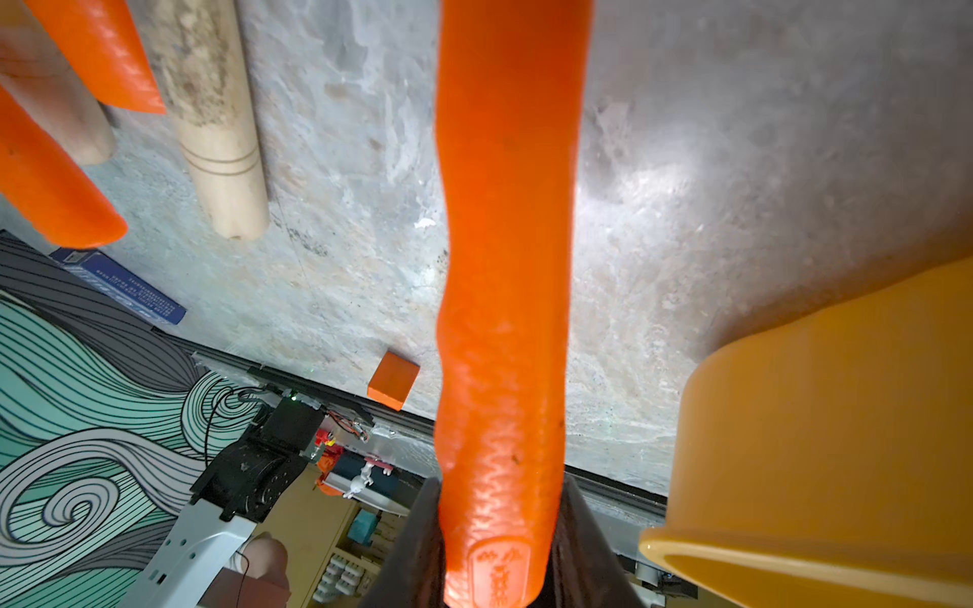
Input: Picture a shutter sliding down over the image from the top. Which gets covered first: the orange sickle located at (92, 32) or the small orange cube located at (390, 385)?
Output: The orange sickle
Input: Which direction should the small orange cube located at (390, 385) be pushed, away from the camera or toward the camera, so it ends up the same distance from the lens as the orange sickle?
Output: Toward the camera
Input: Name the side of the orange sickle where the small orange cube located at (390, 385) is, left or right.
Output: Right
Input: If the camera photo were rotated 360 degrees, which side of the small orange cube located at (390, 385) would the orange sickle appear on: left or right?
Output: Left
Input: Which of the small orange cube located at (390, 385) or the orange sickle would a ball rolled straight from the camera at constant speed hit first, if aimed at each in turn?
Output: The orange sickle
